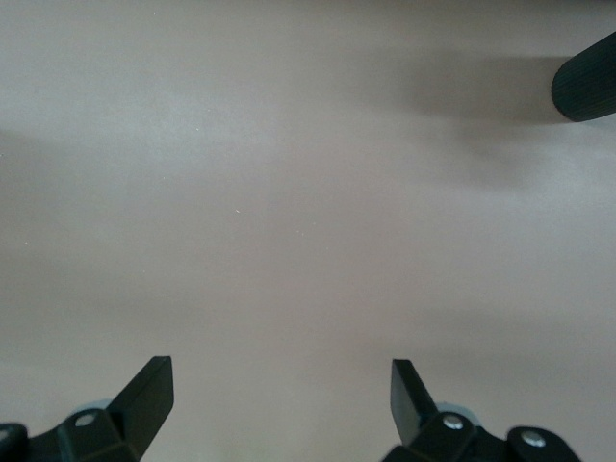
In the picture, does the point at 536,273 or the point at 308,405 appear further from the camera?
the point at 308,405

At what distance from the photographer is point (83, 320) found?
2.078 feet

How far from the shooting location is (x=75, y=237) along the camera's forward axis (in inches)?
24.40

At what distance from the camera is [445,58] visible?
55.6 centimetres

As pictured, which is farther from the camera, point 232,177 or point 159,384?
point 232,177

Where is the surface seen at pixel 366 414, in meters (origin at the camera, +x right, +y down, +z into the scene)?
(0.093, 0.303, 0.618)

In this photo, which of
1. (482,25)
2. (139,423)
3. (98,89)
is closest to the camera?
(139,423)

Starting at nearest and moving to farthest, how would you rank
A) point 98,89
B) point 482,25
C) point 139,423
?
point 139,423 < point 482,25 < point 98,89

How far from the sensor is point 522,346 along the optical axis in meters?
0.590

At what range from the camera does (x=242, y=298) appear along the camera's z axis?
0.611 m

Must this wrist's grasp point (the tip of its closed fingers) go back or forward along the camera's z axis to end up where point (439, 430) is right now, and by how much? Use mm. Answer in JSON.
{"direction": "back", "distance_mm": 62}

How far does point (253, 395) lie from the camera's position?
627 millimetres

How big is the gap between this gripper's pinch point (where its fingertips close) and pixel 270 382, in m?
0.501

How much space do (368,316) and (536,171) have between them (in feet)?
1.121

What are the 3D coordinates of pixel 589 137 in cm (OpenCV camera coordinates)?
(42.0, -14.3, 55.4)

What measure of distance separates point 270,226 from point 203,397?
31.7 cm

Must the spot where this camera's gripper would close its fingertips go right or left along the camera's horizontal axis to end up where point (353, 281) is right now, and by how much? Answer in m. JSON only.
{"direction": "right", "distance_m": 0.080}

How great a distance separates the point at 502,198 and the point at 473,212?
4.9cm

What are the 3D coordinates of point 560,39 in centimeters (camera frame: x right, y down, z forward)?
(36.9, -28.4, 54.4)

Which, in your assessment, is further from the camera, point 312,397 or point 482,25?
point 312,397

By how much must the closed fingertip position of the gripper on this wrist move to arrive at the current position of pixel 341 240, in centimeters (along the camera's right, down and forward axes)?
(6.0, -4.8, 42.8)

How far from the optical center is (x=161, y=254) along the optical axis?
61.3 cm

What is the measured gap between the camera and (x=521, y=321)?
23.08 inches

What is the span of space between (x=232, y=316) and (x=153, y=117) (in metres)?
0.345

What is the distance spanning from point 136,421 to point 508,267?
58.9 centimetres

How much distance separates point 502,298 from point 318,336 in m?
0.300

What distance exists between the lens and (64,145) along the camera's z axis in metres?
0.606
